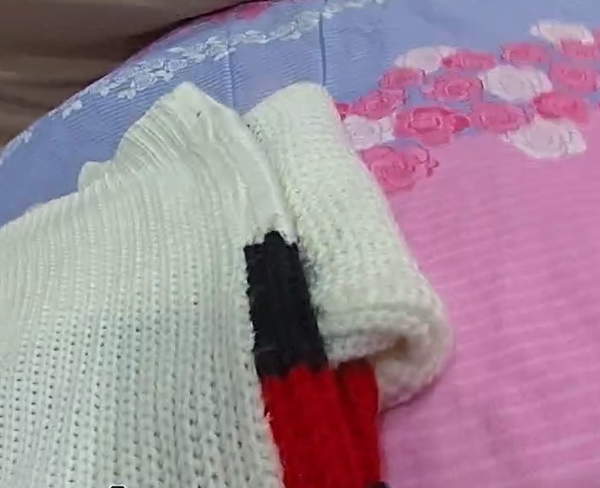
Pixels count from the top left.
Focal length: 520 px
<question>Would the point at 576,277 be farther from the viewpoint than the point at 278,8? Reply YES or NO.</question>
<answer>NO</answer>
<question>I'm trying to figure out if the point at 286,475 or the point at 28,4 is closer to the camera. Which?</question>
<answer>The point at 286,475 is nearer the lens.</answer>
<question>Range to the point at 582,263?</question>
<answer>16.3 cm or so.</answer>
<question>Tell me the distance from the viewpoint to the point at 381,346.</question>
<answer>Estimated at 13.2 cm.</answer>
